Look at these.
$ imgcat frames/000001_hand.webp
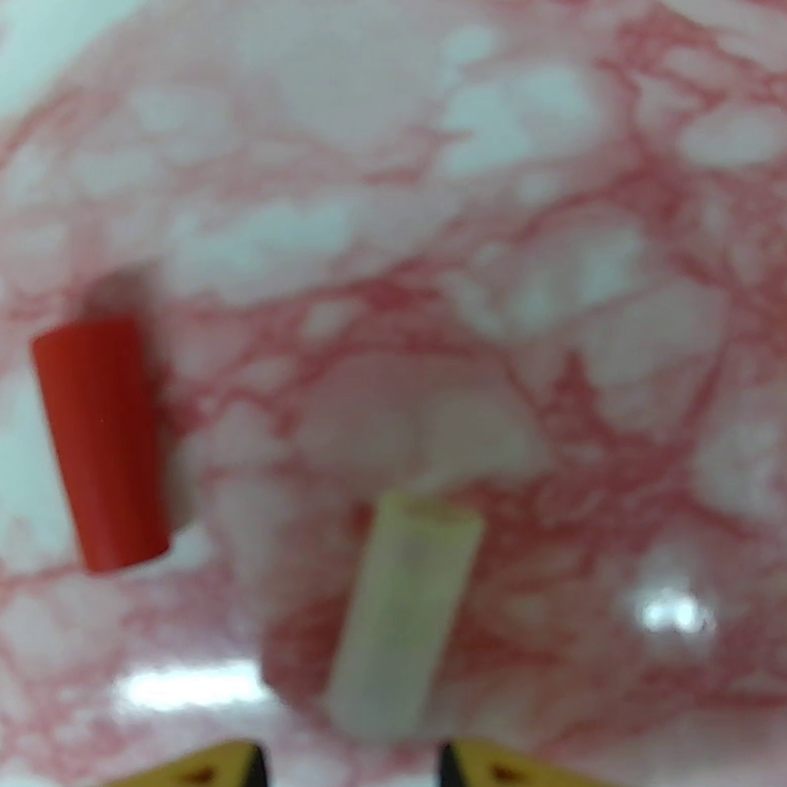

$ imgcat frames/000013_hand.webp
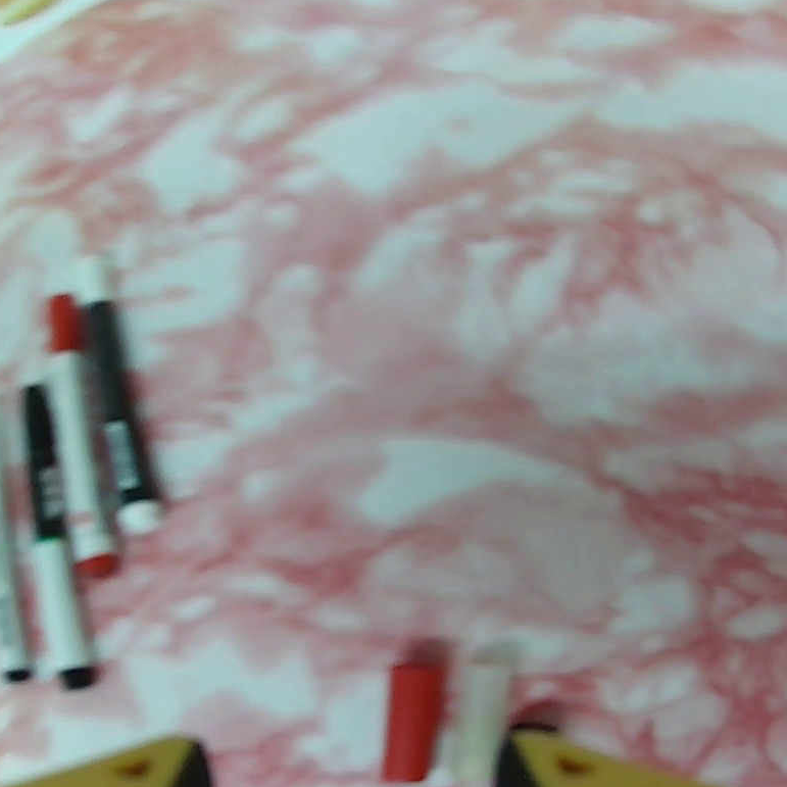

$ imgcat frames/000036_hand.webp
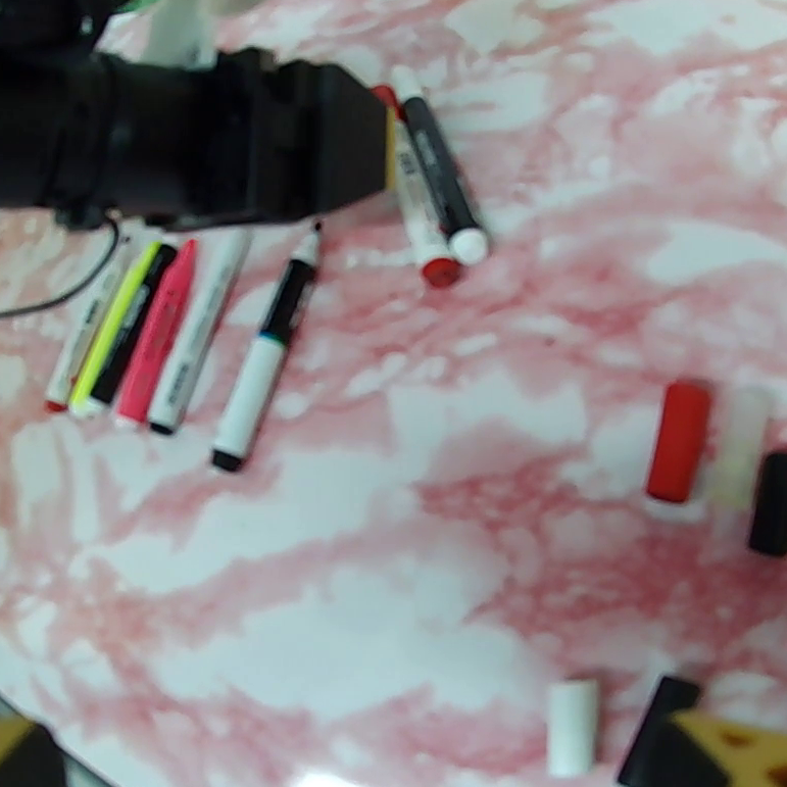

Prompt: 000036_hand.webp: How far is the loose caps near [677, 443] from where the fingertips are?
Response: 158 mm

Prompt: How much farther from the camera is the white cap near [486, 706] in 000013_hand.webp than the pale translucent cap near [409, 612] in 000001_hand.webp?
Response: 91 mm

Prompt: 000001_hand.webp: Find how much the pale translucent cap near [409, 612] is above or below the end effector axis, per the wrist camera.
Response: up 17 mm

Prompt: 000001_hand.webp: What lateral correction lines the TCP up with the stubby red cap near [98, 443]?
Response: left 41 mm

